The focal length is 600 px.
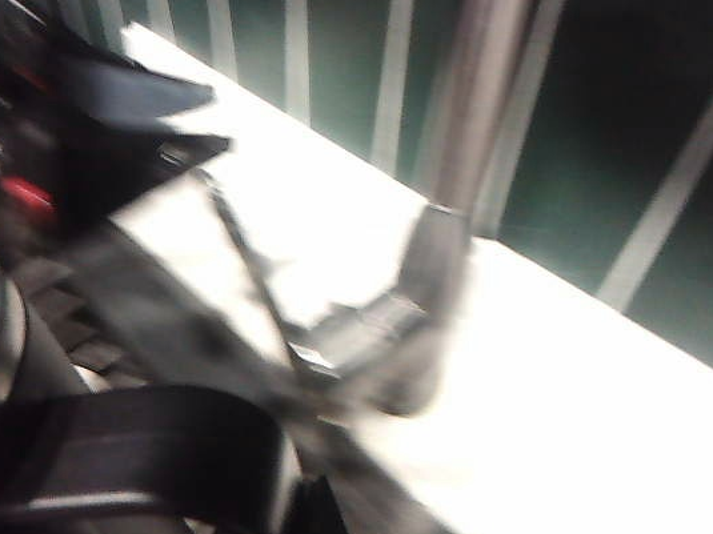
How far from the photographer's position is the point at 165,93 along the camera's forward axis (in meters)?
0.25

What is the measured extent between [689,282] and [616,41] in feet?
0.37

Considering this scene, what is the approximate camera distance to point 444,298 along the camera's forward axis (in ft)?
0.87

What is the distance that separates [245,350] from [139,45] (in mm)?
293

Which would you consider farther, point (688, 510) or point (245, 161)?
point (245, 161)

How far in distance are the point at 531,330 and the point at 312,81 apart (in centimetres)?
20.3

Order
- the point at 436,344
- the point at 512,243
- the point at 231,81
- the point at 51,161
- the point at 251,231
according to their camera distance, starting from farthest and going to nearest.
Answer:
the point at 231,81 > the point at 251,231 > the point at 512,243 > the point at 436,344 > the point at 51,161

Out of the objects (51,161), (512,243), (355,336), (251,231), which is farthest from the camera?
(251,231)

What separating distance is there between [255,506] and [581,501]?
27.1cm

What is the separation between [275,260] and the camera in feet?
1.32

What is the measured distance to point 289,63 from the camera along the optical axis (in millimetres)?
389

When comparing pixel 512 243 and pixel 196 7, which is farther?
pixel 196 7

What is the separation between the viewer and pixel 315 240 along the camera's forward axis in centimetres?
41.6

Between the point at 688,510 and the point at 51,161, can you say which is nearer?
the point at 51,161

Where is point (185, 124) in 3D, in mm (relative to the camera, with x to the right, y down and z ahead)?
(-71, -59, 252)

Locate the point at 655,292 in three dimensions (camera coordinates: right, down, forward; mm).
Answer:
(141, 12, 289)

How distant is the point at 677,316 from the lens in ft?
0.94

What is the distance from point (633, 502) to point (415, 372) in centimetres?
12.7

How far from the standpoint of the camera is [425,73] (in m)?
0.32

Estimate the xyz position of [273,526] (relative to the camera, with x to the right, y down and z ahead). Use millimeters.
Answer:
(-11, 34, 79)

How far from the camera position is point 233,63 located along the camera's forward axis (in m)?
0.43

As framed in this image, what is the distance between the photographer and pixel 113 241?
398 millimetres

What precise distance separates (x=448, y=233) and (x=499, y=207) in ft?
0.32
